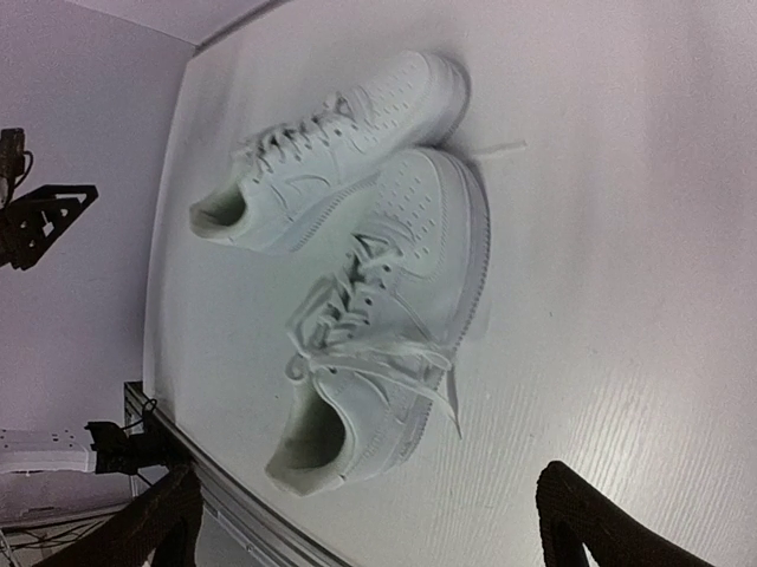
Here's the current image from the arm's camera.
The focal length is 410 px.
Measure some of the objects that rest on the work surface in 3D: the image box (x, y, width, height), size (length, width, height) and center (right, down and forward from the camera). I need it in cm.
white sneaker: [266, 149, 224, 346], [25.9, 11.0, 10.4], [-0.2, 2.7, 30.2] cm
white sneaker: [190, 52, 278, 202], [26.8, 6.5, 11.0], [-4.9, -10.9, 34.3] cm

